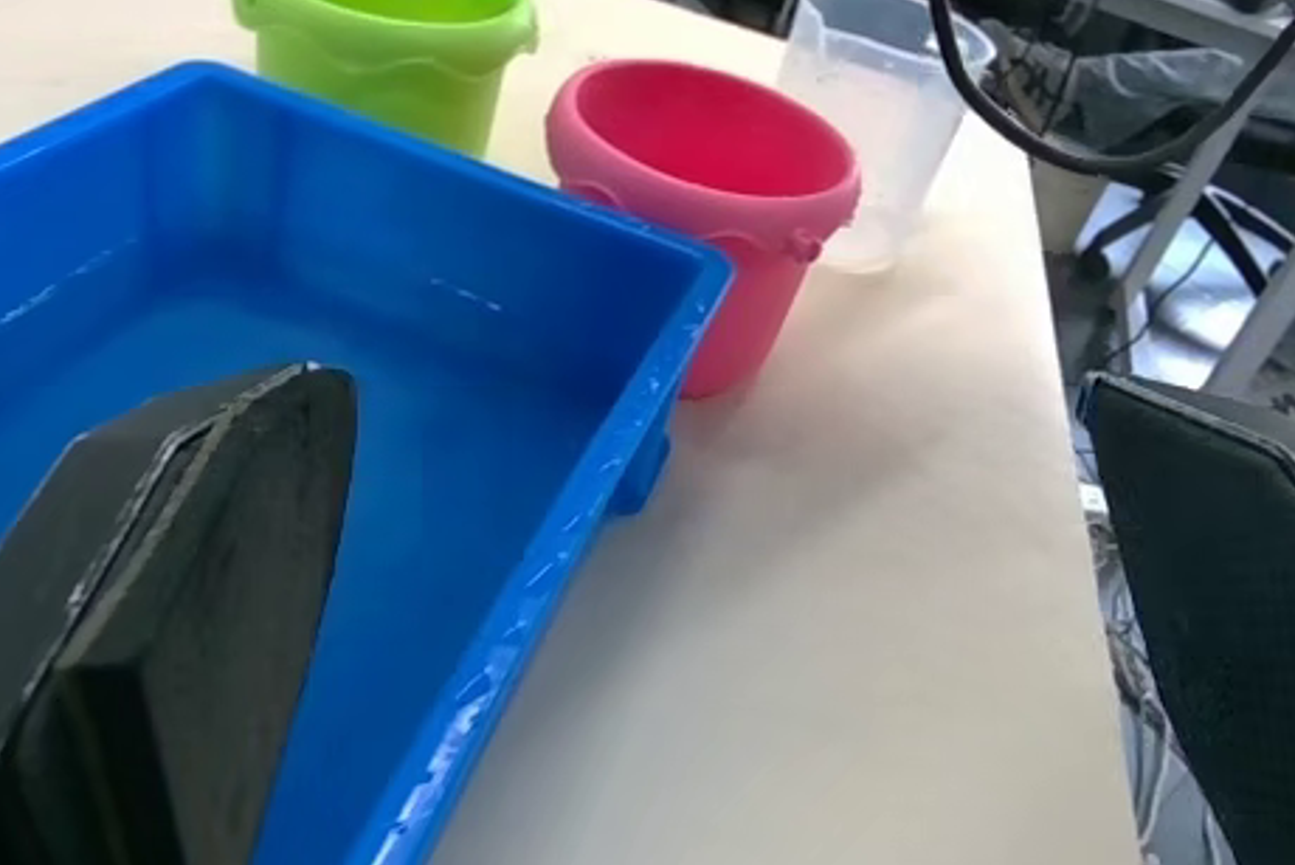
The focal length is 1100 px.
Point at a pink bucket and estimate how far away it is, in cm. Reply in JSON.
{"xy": [708, 156], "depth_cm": 39.3}
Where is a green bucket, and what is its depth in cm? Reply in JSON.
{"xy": [406, 52], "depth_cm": 36.2}
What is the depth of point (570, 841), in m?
0.228
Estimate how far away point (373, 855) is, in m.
0.156
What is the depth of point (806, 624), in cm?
30.4
